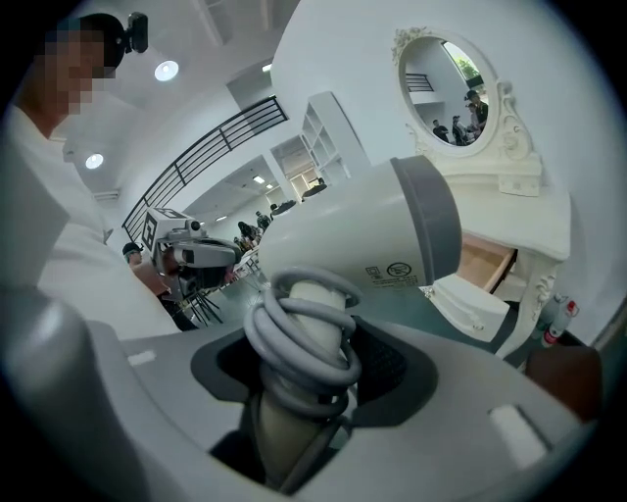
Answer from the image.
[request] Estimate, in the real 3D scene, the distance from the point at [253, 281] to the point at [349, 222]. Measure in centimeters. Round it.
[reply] 351
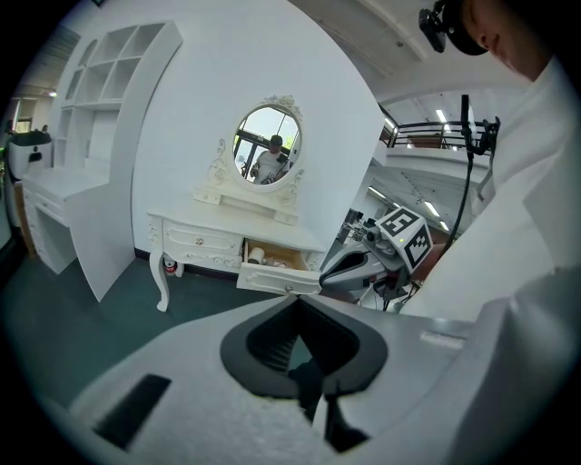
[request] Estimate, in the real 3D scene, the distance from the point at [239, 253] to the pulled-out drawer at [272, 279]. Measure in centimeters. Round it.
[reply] 29
